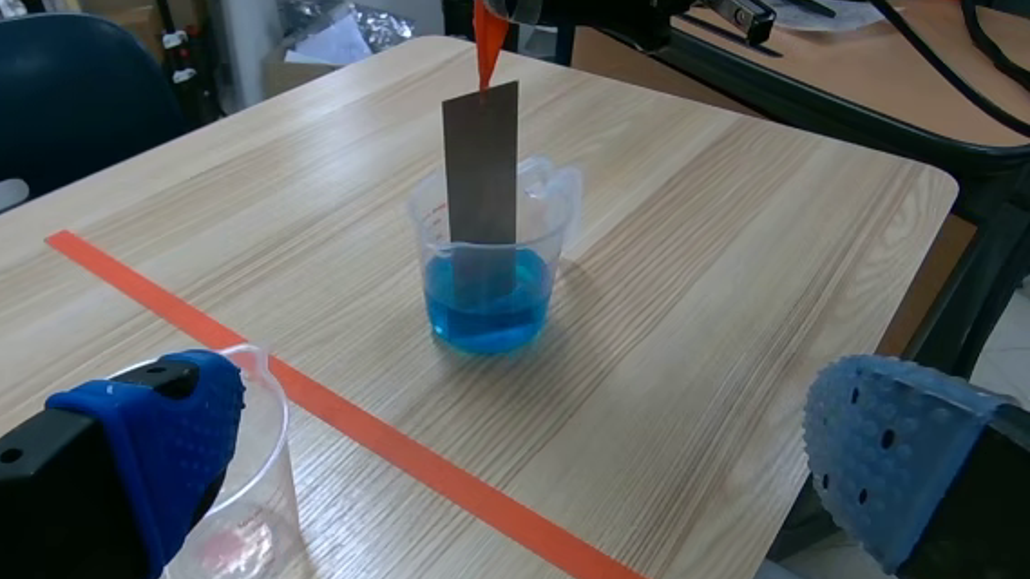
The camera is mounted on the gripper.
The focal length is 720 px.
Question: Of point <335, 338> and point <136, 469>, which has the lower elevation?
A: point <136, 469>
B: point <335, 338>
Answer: B

